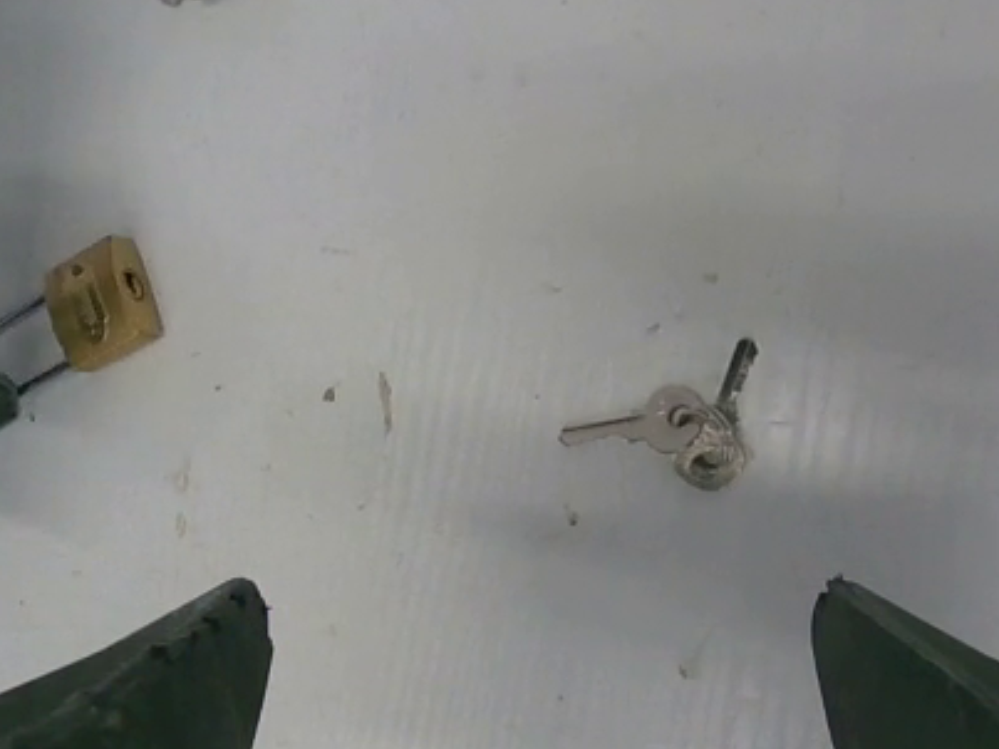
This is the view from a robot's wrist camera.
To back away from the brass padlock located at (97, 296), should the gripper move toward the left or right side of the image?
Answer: right
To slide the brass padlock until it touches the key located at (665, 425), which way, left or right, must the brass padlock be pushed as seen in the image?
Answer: right
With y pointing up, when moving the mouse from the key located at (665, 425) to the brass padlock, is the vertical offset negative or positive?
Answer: positive
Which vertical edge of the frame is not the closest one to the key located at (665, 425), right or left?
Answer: left
